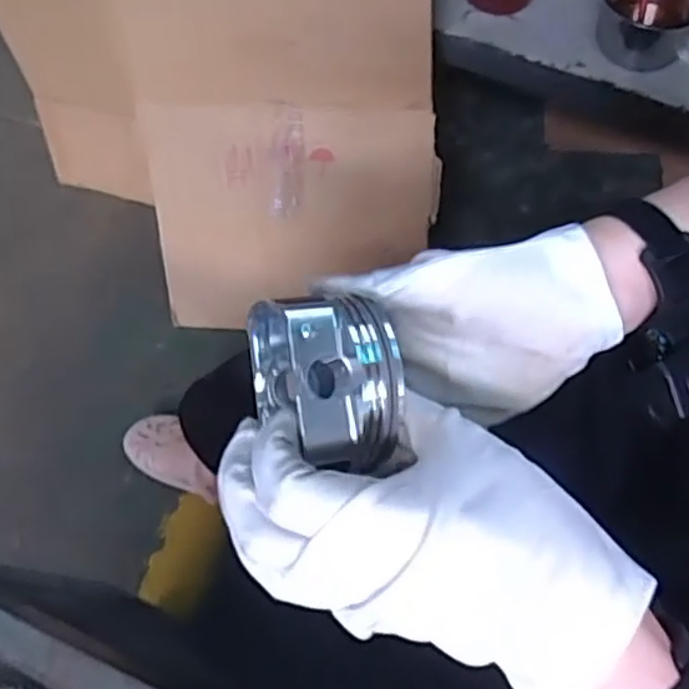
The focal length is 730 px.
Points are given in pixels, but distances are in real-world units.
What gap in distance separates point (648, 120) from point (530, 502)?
823 mm

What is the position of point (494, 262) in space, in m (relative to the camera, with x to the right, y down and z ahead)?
(0.068, -0.037, 0.320)

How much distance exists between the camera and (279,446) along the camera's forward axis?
0.894ft

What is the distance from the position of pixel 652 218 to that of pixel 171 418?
887 millimetres

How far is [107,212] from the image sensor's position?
1.308 meters

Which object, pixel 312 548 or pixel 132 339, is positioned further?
pixel 132 339

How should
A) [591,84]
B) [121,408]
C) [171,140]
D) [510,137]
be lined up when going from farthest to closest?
1. [510,137]
2. [121,408]
3. [171,140]
4. [591,84]

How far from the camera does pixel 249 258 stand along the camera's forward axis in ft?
3.645

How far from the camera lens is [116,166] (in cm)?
127.4

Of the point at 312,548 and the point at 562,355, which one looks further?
the point at 562,355

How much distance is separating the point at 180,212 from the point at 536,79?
0.533 meters

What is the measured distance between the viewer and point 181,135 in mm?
1004

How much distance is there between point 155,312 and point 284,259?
24.3cm

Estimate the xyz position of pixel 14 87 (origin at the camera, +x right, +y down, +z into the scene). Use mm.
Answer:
(-609, -485, 1436)

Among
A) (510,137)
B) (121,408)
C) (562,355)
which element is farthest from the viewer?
(510,137)

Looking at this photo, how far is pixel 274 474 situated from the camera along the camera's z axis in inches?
10.38

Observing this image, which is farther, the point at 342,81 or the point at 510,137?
the point at 510,137

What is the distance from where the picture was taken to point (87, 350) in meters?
1.193

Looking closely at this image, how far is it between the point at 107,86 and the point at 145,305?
36.8 cm

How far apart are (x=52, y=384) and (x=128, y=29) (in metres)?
0.542

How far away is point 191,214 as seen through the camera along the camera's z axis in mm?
1076

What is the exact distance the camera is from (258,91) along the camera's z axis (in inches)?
37.73

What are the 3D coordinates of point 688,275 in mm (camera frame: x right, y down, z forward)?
(165, -33, 329)
